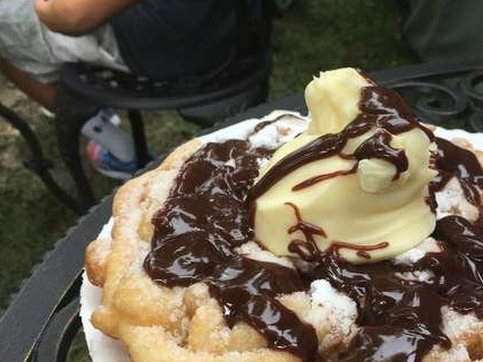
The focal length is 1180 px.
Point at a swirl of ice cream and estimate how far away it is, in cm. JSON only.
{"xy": [347, 177], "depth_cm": 45.1}
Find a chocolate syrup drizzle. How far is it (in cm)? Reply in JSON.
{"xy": [373, 287], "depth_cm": 44.3}
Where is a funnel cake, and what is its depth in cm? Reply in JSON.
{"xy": [330, 307], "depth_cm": 43.4}
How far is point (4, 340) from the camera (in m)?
0.482
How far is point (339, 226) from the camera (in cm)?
45.6
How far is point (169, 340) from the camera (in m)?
0.434
